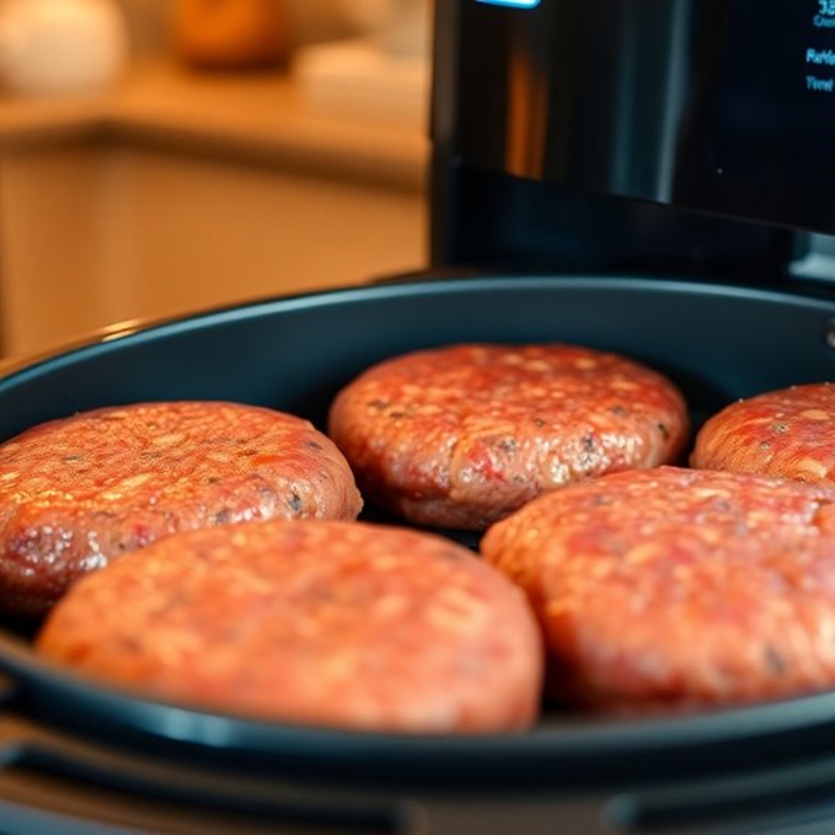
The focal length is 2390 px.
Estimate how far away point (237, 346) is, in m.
0.64
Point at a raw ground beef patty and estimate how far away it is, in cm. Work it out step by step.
Pixel: (312, 626)
Edge pixels: (54, 609), (540, 648)
Size in pixels = √((540 − 54)² + (648 − 609)²) = 488 px
True size ≈ 9.8 cm
Depth = focal length × true size / size in pixels = 2390 × 9.8 / 488 = 48.0 cm
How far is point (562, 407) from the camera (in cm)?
63.2
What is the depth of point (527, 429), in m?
0.62
